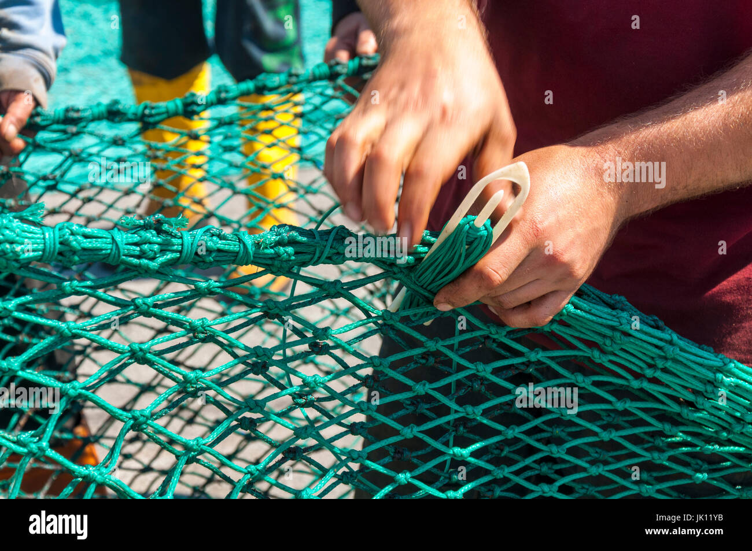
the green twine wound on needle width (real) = 0.029 m.
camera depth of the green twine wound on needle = 0.719 m.
